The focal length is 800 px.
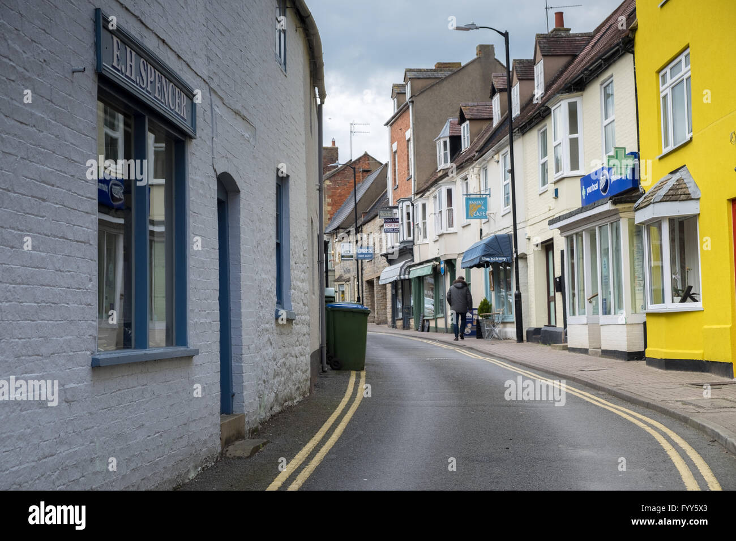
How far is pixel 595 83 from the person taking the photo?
19.8 m

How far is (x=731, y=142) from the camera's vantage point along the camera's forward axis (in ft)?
42.1

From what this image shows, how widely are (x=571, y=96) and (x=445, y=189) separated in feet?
45.8

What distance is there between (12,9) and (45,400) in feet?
7.25

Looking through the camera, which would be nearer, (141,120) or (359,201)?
(141,120)

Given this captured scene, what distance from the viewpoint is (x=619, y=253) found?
58.5ft

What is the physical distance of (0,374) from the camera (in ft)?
13.9

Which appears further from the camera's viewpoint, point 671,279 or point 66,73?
point 671,279

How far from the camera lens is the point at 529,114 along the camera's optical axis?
24234 mm

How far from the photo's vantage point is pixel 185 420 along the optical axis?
23.0 ft

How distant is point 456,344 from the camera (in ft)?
82.9

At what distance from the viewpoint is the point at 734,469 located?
712 centimetres

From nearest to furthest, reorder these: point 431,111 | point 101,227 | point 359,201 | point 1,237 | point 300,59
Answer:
1. point 1,237
2. point 101,227
3. point 300,59
4. point 431,111
5. point 359,201

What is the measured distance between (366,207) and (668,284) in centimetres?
4255

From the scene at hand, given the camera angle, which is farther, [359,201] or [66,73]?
[359,201]

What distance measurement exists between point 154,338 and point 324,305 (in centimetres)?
899

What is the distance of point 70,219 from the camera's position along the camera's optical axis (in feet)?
16.5

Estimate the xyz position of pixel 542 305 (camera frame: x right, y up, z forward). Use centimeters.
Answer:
(526, -105, 2420)

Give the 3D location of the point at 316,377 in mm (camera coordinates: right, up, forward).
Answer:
(-940, -1968, 14742)

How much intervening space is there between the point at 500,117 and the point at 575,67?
875 centimetres

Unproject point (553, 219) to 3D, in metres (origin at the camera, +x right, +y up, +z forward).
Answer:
(4.78, 1.31, 20.72)

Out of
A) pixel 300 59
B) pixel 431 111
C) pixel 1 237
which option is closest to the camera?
pixel 1 237

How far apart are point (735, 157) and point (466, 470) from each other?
26.7 feet
